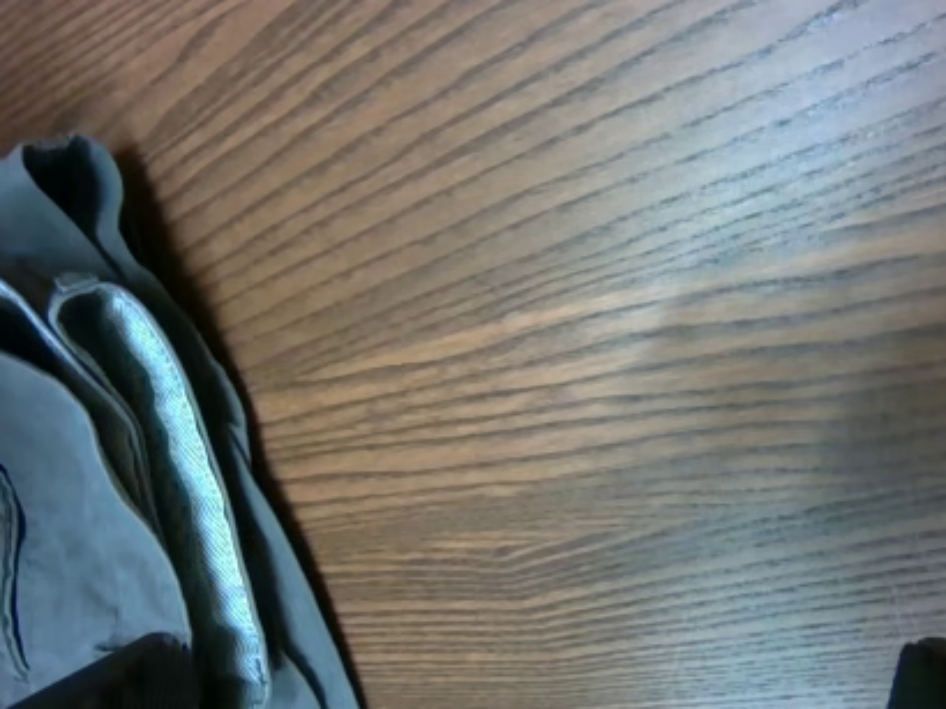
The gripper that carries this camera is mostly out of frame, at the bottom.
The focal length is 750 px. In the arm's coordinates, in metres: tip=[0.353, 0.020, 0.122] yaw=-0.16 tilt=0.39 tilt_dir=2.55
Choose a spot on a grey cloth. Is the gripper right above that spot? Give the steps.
Grey cloth: pixel (44, 520)
Spot straight below the gripper: (708, 408)
Offset right in the image ≈ -0.253 m
Offset up in the image ≈ -0.066 m
Image right, in the arm's axes = (cos(yaw), sin(yaw)) = (cos(-0.16), sin(-0.16)) = (0.987, -0.159)
Image up, in the arm's axes = (-sin(yaw), cos(yaw)) = (0.159, 0.987)
Move = offset right * image right + offset up * image up = -0.253 * (0.987, -0.159) + (-0.066) * (0.159, 0.987) = (-0.260, -0.025) m
New position = tip + move = (0.353, 0.020) + (-0.260, -0.025) = (0.093, -0.005) m
Distance to move = sqrt((-0.260)^2 + (-0.025)^2) = 0.261 m
Lined up (within 0.02 m)? 0.261 >= 0.02, so no
